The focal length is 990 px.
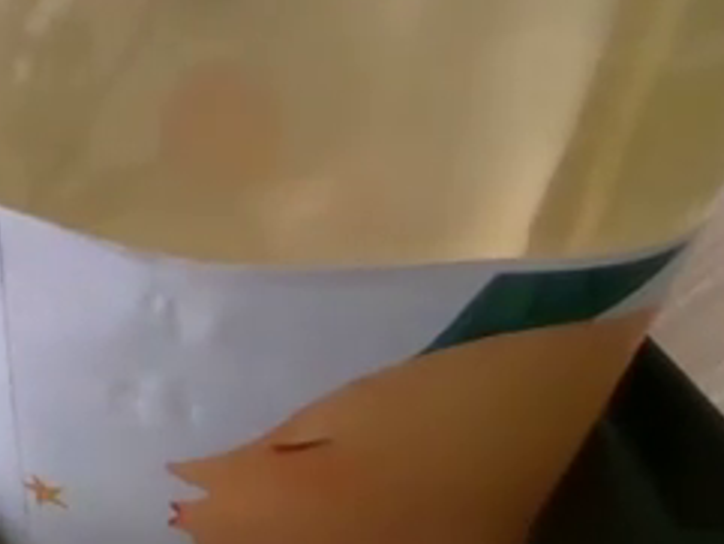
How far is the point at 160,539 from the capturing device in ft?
0.264

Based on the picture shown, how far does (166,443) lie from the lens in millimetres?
73

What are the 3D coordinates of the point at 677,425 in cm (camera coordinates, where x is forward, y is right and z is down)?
(9.5, 2.7, 1.4)

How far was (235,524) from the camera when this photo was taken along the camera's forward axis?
0.080m

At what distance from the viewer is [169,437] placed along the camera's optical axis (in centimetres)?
7.3

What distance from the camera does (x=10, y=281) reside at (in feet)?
0.216

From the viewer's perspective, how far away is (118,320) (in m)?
0.066

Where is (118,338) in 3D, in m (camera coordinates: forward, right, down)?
(0.066, -0.017, 0.005)

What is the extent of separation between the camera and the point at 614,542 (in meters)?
0.089

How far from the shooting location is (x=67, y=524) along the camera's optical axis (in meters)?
0.081

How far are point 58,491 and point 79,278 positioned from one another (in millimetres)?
23

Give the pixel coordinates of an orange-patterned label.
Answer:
[340, 491]
